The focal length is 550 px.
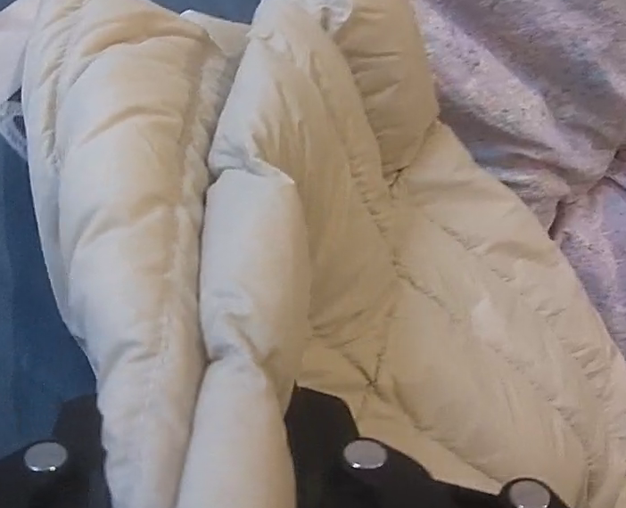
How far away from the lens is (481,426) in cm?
19.9

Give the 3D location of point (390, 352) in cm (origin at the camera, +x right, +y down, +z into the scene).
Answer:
(2.8, 3.5, 19.3)

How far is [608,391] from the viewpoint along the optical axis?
257 millimetres

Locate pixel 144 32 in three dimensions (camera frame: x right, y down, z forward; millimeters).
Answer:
(-44, -60, 133)

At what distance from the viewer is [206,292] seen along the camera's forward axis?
0.317 feet

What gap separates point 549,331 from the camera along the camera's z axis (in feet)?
0.79

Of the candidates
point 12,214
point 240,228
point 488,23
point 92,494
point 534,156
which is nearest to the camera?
point 92,494

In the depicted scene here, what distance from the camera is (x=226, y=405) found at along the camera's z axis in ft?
0.27

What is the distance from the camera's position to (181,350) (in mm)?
90

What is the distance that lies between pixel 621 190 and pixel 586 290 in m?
0.11

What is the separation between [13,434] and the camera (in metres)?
0.12

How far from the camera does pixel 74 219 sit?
10.3 cm

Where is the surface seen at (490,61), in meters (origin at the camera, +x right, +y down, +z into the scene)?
(0.139, -0.141, 0.382)

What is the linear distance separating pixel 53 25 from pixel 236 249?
0.306ft

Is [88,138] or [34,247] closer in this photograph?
[88,138]

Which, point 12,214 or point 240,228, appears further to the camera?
point 12,214

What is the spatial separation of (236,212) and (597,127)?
433mm

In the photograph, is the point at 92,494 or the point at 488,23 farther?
the point at 488,23

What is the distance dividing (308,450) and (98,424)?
0.114ft

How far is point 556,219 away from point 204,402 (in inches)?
19.58

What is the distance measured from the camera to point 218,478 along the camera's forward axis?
74 mm

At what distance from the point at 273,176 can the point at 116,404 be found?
0.06 m

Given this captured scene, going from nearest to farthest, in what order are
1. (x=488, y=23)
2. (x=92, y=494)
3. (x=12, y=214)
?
(x=92, y=494)
(x=12, y=214)
(x=488, y=23)
